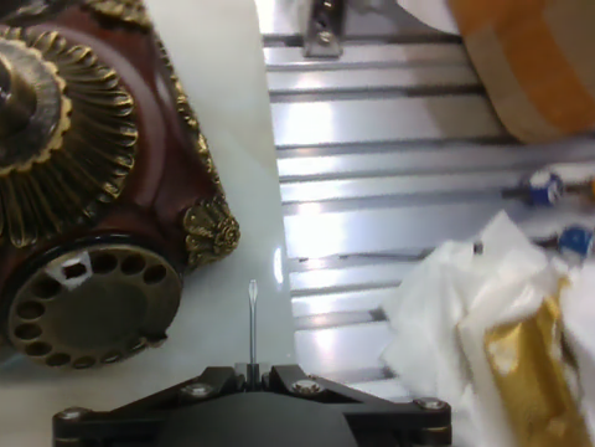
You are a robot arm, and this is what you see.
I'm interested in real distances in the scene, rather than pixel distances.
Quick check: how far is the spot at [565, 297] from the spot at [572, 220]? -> 0.096m
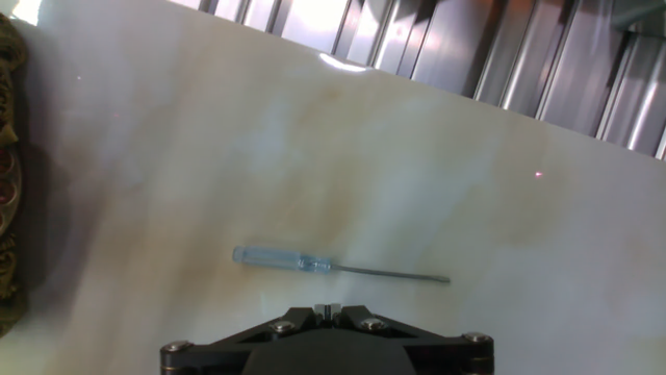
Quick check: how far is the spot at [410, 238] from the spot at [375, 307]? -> 0.047m
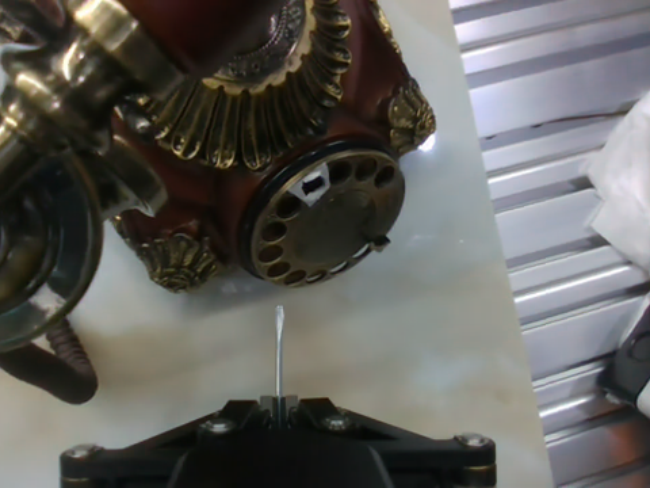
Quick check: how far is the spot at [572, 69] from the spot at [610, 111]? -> 0.038m
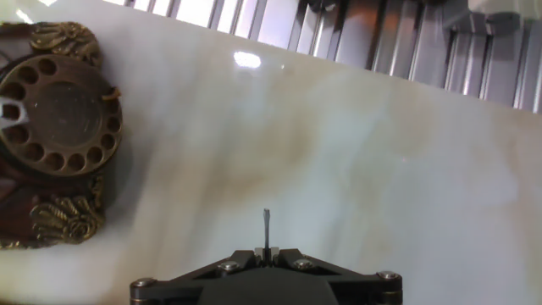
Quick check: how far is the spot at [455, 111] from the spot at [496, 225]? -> 0.120m
